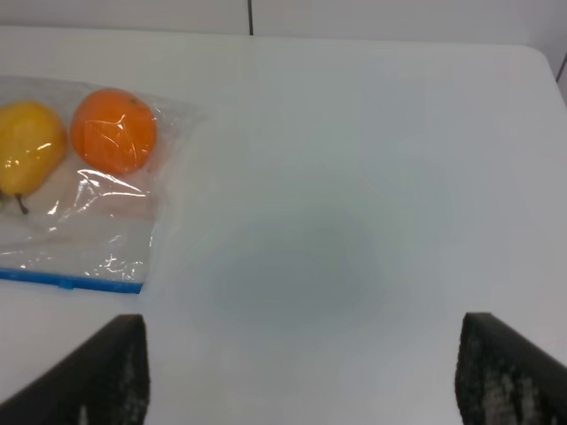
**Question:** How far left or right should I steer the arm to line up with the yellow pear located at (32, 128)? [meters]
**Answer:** left by 0.215 m

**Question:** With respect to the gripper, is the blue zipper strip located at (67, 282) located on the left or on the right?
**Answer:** left

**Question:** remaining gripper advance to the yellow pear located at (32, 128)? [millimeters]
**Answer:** about 382 mm

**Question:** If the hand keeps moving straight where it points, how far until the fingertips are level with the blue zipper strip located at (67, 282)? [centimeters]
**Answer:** about 29.0 cm

